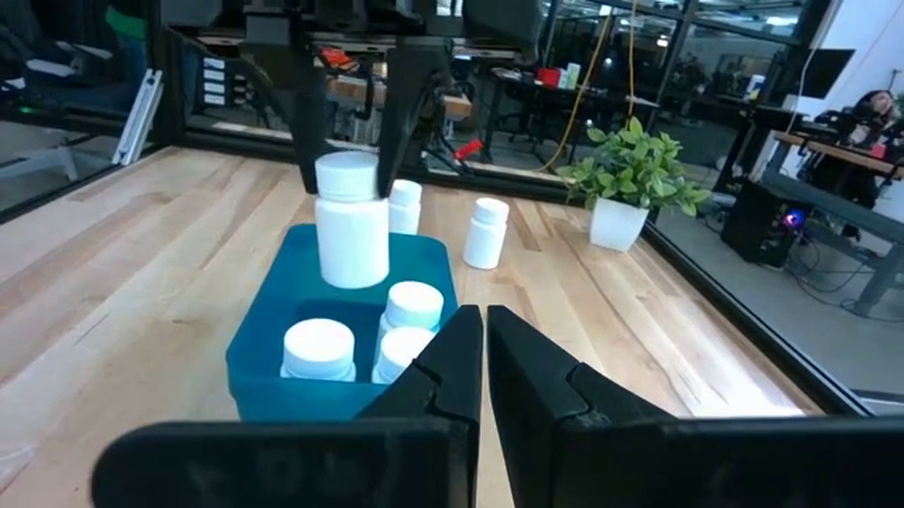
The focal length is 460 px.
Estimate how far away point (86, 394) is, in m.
0.267
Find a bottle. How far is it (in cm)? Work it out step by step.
Location: (349, 209)
Edge pixels: (350, 151), (353, 288)
Size in pixels = √((353 − 350)² + (288 − 151)²) = 137 px
Real size ≈ 7.5 cm
Depth = focal length × real size / size in pixels = 460 × 7.5 / 137 = 25.2 cm
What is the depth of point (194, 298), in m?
0.365
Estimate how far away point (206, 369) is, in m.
0.301
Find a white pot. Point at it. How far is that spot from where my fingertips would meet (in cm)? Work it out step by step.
Where the fingertips would meet: at (494, 331), depth ≈ 10.9 cm
White pot: at (616, 223), depth ≈ 59.1 cm
Forward = object depth − fingertip depth = 59.1 − 10.9 = 48.2 cm
Right of the fingertips ≈ 20.5 cm
Down from the fingertips ≈ -5.6 cm
Total distance = √(forward² + right² + down²) = √(48.2² + 20.5² + (-5.6)²) = 52.7 cm
